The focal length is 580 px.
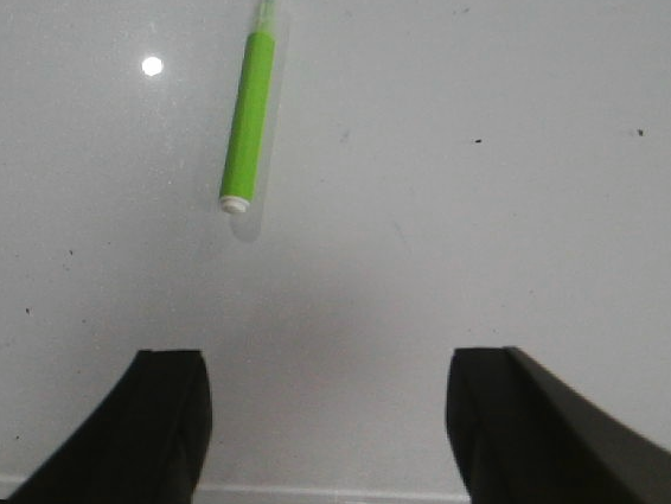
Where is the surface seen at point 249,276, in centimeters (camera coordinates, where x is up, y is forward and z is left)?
(-1.2, 28.3, 4.2)

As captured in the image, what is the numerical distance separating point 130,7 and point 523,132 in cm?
22.1

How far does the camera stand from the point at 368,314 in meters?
0.28

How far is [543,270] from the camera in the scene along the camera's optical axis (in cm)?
29.3

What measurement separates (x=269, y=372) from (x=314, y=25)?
0.614 ft

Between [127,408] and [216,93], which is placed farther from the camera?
[216,93]

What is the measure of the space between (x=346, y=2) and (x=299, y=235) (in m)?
0.14

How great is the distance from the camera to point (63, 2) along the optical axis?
311 mm

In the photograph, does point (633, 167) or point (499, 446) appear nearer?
point (499, 446)

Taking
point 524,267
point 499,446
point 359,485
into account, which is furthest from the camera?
point 524,267

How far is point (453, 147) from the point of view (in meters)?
0.31

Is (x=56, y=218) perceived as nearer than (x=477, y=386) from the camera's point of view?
No

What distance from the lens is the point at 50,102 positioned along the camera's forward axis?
29.7cm

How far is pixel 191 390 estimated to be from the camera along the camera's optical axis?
10.1 centimetres

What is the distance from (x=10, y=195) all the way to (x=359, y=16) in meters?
0.20

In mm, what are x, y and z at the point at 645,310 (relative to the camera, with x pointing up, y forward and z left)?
(-28, 292, -150)

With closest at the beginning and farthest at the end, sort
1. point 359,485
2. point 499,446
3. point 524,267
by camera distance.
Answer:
point 499,446 < point 359,485 < point 524,267

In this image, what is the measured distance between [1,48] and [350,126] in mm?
189

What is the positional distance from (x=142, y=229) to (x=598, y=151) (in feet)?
0.78

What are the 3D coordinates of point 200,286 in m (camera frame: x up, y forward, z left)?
(-0.017, 0.280, 0.065)

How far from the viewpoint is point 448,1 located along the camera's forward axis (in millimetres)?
327

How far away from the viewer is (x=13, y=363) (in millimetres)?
267

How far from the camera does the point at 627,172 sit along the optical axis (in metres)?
0.31
